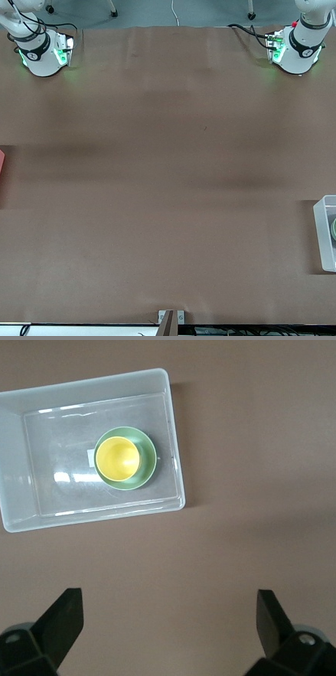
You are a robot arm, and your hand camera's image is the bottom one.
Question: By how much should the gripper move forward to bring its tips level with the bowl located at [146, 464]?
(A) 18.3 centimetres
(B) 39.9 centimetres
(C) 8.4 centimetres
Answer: (B) 39.9 centimetres

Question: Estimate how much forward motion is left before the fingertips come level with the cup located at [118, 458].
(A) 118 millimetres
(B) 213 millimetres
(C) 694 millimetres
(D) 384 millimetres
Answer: (D) 384 millimetres

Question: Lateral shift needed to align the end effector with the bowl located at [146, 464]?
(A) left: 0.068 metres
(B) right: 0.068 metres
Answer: (A) left: 0.068 metres

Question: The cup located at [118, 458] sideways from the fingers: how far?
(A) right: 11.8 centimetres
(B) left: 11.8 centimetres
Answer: (B) left: 11.8 centimetres

